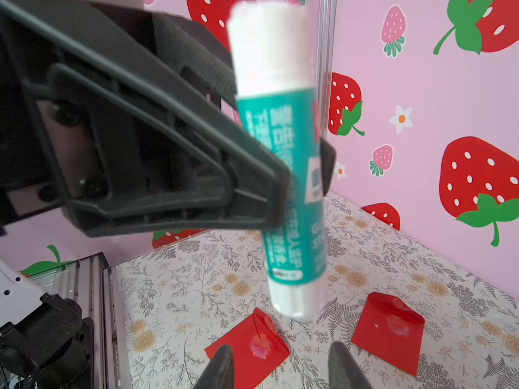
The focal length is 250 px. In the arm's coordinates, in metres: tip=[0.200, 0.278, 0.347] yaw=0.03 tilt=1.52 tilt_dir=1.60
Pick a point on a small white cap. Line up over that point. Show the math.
Small white cap: pixel (265, 27)
Spot straight below the gripper: (280, 360)
Gap right in the picture ≈ 0.000 m
Gap up in the picture ≈ 0.017 m
Picture right, in the arm's axes = (cos(yaw), sin(yaw)) = (cos(0.03), sin(0.03)) = (1.000, 0.030)
Picture up, in the arm's axes = (-sin(yaw), cos(yaw)) = (-0.030, 1.000)
Move = gap right * picture right + gap up * picture up = 0.000 * (1.000, 0.030) + 0.017 * (-0.030, 1.000) = (-0.001, 0.017) m
Target = tip + move = (0.200, 0.278) + (-0.001, 0.017) = (0.199, 0.295) m
Length of the move = sqrt((-0.001)^2 + 0.017^2) = 0.017 m
Lined up before the move (within 0.02 m)? 0.017 < 0.02, so yes
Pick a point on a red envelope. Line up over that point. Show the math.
Red envelope: pixel (389, 328)
Spot straight below the gripper: (280, 360)
Gap right in the picture ≈ 0.190 m
Gap up in the picture ≈ 0.248 m
Picture right, in the arm's axes = (cos(yaw), sin(yaw)) = (cos(0.03), sin(0.03)) = (1.000, 0.030)
Picture up, in the arm's axes = (-sin(yaw), cos(yaw)) = (-0.030, 1.000)
Move = gap right * picture right + gap up * picture up = 0.190 * (1.000, 0.030) + 0.248 * (-0.030, 1.000) = (0.183, 0.254) m
Target = tip + move = (0.200, 0.278) + (0.183, 0.254) = (0.383, 0.532) m
Length of the move = sqrt(0.183^2 + 0.254^2) = 0.313 m
Lined up before the move (within 0.02 m)? 0.313 >= 0.02, so no
